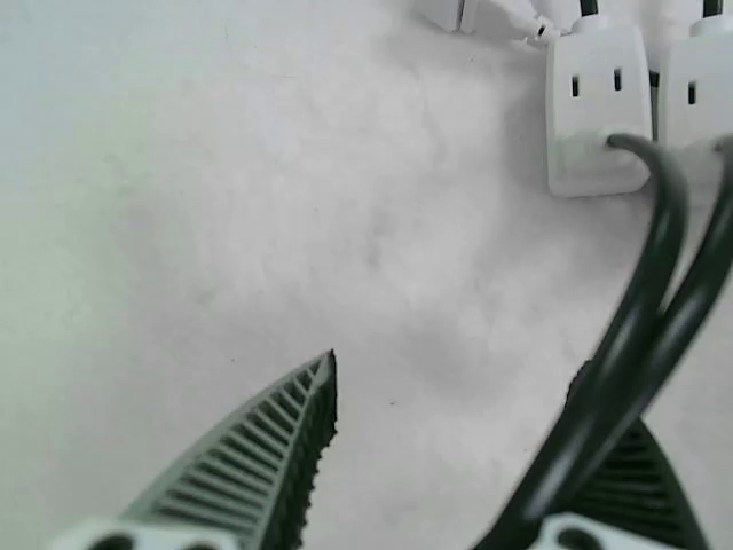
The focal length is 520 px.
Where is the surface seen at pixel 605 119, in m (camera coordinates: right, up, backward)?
(0.071, 0.047, -0.155)

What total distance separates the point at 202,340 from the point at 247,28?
0.13 m

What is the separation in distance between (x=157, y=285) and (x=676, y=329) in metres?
0.17

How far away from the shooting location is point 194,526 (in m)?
0.08

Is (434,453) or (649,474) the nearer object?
(649,474)

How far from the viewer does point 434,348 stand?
0.17m

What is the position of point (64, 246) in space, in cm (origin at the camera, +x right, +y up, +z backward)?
(-12.3, 1.2, -21.2)

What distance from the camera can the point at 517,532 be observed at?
0.08 m

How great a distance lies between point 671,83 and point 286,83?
13.4 centimetres

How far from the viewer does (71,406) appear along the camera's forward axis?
198 millimetres

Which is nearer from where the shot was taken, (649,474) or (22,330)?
(649,474)

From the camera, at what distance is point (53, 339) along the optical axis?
20.5 centimetres

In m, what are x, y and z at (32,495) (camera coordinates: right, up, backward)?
(-0.126, -0.083, -0.195)

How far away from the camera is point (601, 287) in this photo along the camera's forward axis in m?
0.17

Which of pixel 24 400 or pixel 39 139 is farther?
pixel 39 139

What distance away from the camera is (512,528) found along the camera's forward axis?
0.08 m

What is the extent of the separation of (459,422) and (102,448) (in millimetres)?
132

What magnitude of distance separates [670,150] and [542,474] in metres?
0.12

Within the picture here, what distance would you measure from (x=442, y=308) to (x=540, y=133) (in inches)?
2.75

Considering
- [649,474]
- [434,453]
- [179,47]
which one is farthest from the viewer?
[179,47]

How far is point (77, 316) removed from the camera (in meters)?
0.20

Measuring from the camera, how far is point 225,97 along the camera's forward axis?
20.9 centimetres

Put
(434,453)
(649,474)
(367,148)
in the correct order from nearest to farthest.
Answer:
(649,474) → (434,453) → (367,148)
